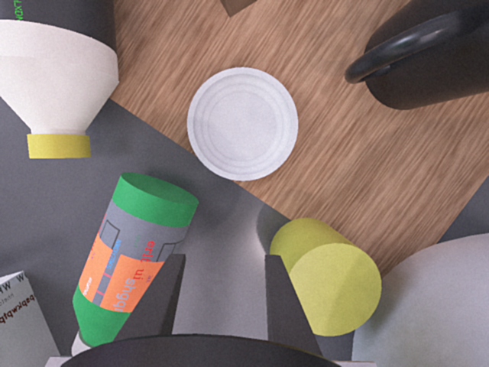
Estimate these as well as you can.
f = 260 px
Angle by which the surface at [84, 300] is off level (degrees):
31
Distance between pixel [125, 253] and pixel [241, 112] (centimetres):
12
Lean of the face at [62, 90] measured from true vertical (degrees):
41
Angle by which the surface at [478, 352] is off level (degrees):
85
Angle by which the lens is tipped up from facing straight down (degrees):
8
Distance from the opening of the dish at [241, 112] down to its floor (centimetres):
1
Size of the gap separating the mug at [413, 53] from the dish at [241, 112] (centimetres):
3
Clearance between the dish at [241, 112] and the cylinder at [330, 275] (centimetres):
4
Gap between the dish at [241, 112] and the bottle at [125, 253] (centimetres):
2
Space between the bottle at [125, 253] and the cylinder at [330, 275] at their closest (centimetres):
6
